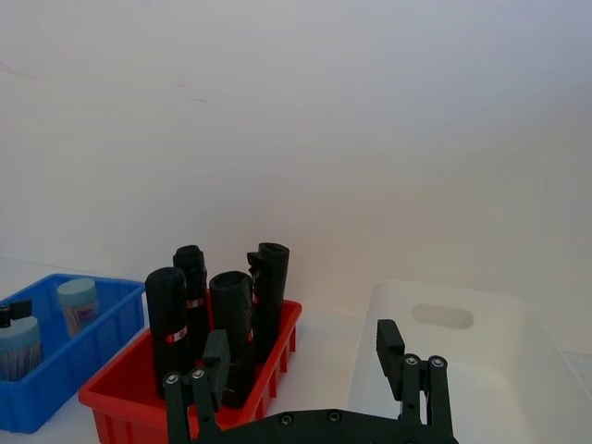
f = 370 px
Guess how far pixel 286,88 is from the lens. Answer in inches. approx. 20.5 inches
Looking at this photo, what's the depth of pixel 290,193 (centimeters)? approx. 57.3 centimeters
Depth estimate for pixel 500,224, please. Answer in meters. approx. 0.490 meters
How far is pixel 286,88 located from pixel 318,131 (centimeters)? approx. 7.7 centimeters
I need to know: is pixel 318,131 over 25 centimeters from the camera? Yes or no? yes
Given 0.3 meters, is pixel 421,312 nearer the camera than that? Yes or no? no
